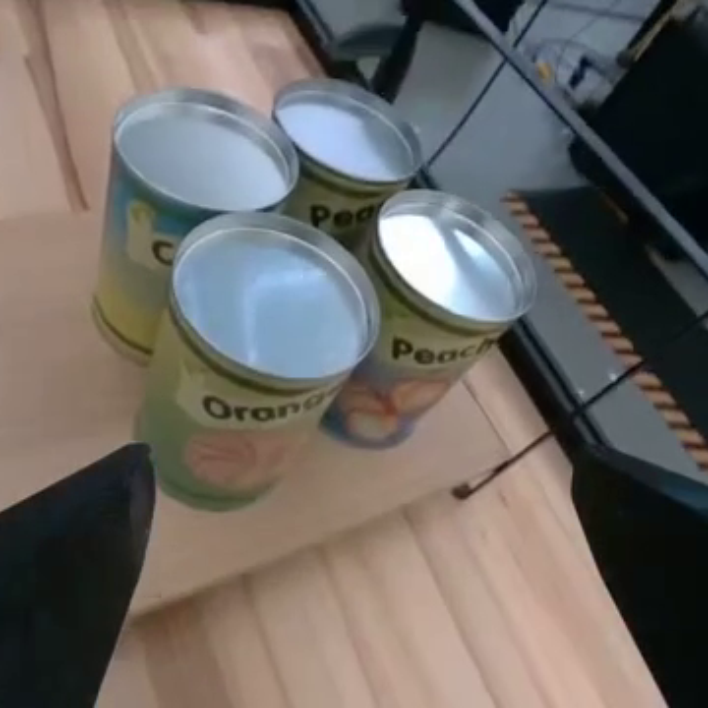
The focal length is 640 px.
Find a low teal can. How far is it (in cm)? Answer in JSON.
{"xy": [203, 164], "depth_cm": 22.9}
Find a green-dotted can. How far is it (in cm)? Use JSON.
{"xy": [268, 331], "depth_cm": 19.5}
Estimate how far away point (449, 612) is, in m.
0.307
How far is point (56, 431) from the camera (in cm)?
25.5
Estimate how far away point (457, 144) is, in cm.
218.1
